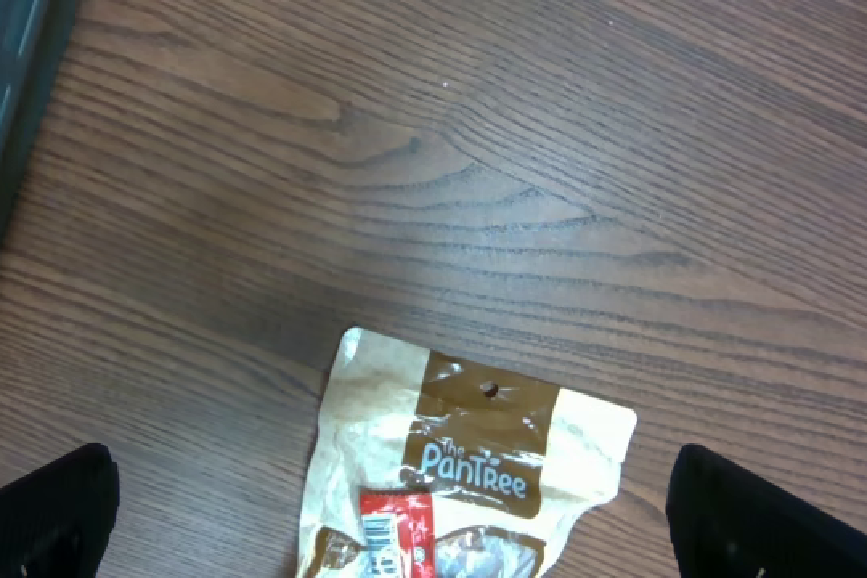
left or right the snack pouch ... right
tool tip to the snack pouch along axis (cm) ... 12.1
